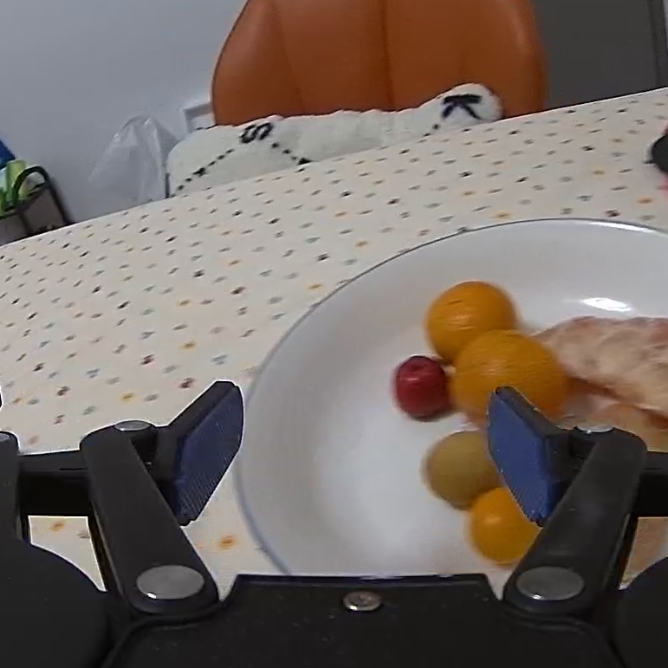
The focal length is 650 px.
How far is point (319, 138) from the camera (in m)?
0.78
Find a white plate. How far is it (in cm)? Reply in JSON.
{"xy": [335, 496], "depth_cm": 22.2}
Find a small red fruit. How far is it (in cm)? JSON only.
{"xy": [418, 383], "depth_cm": 24.7}
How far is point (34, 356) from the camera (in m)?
0.39
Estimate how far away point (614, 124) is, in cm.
45.3
